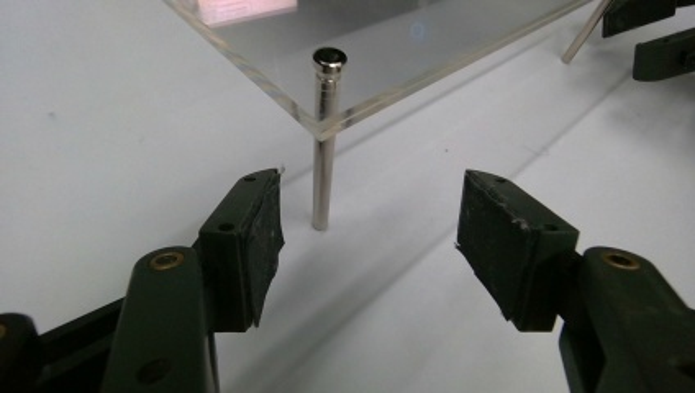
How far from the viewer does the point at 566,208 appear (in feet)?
0.56

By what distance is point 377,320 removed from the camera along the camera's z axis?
12.2 cm

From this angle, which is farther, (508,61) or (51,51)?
(508,61)

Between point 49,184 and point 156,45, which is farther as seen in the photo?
point 156,45

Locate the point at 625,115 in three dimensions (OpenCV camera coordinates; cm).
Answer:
(17.4, -5.1, 22.1)

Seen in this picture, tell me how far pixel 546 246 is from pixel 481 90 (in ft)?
0.49

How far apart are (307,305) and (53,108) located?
121 mm

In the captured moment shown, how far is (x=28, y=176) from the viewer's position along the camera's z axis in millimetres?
120

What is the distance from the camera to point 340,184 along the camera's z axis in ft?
0.48

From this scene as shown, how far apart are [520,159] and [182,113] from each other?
0.16 m

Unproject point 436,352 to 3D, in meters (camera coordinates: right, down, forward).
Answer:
(0.031, 0.054, 0.122)

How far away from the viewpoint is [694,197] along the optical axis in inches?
7.76

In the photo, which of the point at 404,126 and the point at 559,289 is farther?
the point at 404,126

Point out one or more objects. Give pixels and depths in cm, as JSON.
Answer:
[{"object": "round cap", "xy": [330, 58], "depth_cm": 8.0}]

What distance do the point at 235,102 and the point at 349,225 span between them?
0.07 metres

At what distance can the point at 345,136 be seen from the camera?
6.28 inches

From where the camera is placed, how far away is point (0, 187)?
0.12 m

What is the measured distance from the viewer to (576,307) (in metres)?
0.07
